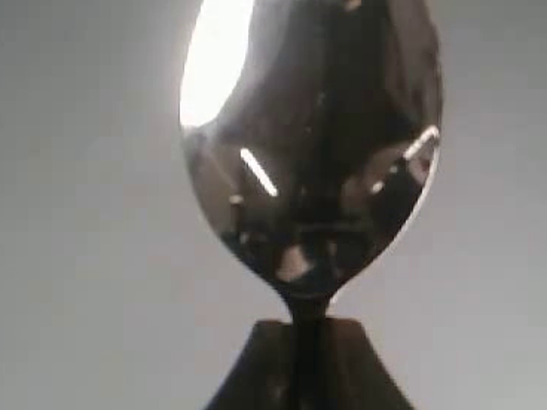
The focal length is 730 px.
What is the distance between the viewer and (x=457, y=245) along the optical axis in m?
0.566

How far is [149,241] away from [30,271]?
3.59 inches

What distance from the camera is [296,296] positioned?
0.373ft

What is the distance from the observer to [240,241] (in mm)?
113

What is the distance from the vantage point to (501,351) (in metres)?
0.566

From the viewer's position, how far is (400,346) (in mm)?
573

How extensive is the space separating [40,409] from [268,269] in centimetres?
50.9

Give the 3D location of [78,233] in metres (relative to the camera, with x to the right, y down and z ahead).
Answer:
(-0.146, 0.021, 0.559)

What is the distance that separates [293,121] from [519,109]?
49.5cm

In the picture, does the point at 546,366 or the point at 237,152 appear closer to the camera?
the point at 237,152

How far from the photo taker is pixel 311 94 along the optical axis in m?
0.105

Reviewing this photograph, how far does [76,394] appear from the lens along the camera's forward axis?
0.567m

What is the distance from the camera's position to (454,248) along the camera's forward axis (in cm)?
56.6

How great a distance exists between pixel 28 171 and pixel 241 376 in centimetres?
49.7

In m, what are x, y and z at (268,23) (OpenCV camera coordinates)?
(-0.001, -0.026, 0.104)

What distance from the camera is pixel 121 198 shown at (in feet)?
1.824

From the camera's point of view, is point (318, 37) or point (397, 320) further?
point (397, 320)

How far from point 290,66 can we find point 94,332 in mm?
491

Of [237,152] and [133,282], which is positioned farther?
[133,282]

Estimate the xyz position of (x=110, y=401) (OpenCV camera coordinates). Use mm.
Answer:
(-121, 147, 565)

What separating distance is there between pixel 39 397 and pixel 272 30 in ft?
1.720
